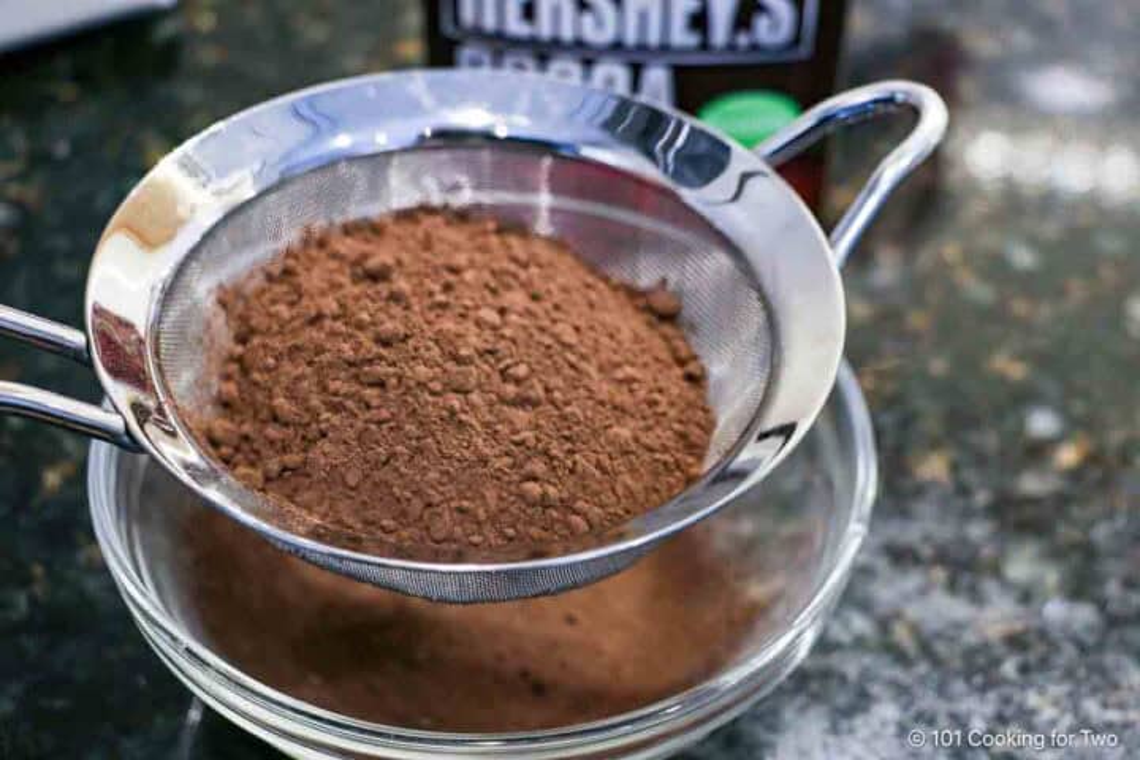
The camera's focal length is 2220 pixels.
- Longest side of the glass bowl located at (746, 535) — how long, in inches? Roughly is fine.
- Approximately 6in.
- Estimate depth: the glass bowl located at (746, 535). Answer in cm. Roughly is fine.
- Approximately 52cm.
